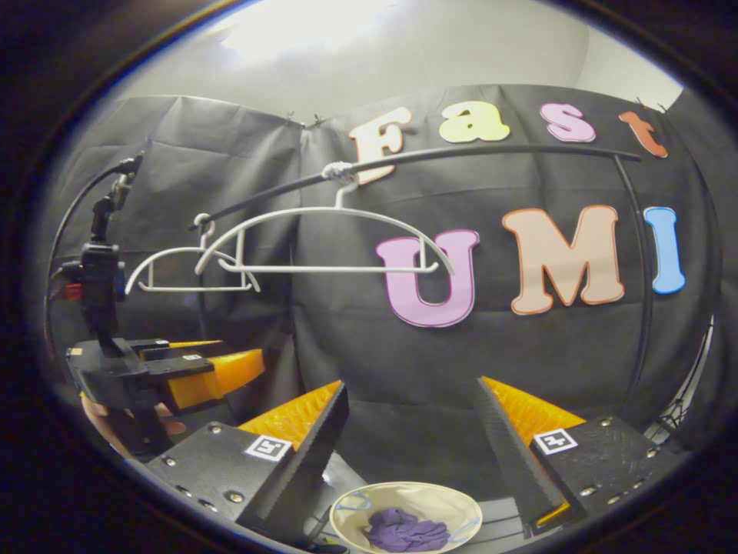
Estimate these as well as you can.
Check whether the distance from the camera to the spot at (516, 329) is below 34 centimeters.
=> no
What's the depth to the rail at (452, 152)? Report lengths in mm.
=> 295 millimeters
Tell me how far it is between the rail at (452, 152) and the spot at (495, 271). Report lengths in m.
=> 0.386 meters
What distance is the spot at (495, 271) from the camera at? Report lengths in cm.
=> 56.2 centimeters
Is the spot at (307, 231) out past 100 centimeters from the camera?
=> no
